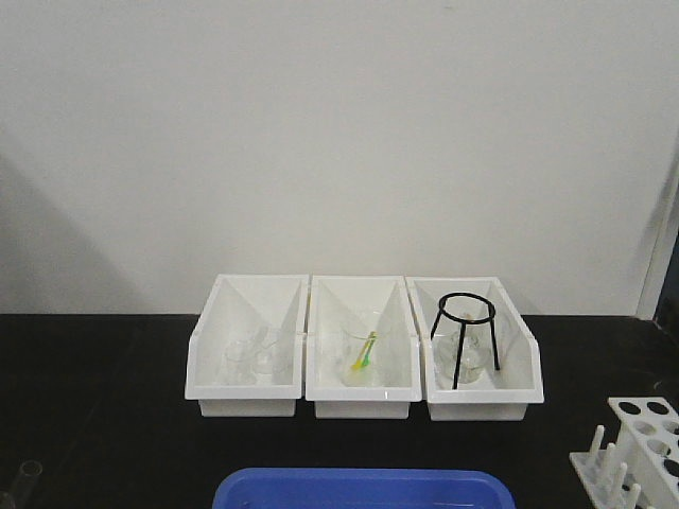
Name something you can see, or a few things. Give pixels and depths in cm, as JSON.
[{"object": "glass flask in right bin", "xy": [472, 367], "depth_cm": 81.3}, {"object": "black wire tripod stand", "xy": [492, 305], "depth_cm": 84.6}, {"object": "glassware in left bin", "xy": [243, 363], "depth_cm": 82.4}, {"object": "yellow green stirrers", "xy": [362, 362], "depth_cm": 81.6}, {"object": "beaker in middle bin", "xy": [361, 329], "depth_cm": 89.3}]
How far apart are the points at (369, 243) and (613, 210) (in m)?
0.421
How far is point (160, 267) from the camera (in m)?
0.939
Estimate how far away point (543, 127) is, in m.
0.840
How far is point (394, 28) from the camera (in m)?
0.777
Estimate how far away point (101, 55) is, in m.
0.794
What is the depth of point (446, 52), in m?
0.789
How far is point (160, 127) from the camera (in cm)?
84.0
